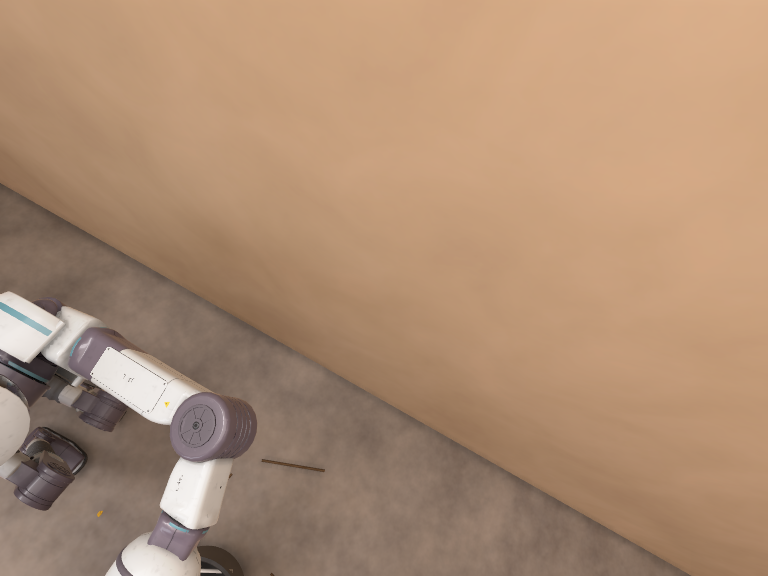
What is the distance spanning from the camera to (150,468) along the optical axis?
159.1 centimetres

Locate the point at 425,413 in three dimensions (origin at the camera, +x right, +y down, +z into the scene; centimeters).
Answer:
(16.8, 50.8, 173.2)

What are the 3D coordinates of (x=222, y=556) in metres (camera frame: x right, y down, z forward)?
(-0.537, 0.892, 1.423)

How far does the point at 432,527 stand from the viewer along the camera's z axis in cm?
171.3

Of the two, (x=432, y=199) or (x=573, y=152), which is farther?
(x=432, y=199)

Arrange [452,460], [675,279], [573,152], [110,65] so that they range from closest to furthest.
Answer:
1. [573,152]
2. [675,279]
3. [110,65]
4. [452,460]

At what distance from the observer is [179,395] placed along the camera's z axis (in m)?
0.765

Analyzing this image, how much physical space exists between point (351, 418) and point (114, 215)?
3.915 feet

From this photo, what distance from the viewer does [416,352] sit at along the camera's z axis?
1.260 m

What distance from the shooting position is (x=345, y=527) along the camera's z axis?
1.649 metres

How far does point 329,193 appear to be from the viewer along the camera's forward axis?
0.822m

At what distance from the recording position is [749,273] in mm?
543

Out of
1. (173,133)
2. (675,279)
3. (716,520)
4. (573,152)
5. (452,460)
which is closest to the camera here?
(573,152)

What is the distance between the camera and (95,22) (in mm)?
735

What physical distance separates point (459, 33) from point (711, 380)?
71.2cm

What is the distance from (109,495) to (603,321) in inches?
67.58

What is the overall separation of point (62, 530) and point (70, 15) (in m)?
1.588

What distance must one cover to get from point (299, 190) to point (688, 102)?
2.109ft

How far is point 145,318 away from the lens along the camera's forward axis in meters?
1.803

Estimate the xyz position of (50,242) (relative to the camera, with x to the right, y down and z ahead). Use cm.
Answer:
(-143.8, -19.6, 184.6)

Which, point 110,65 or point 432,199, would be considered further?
point 110,65

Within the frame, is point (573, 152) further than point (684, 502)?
No

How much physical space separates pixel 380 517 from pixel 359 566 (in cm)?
18.0
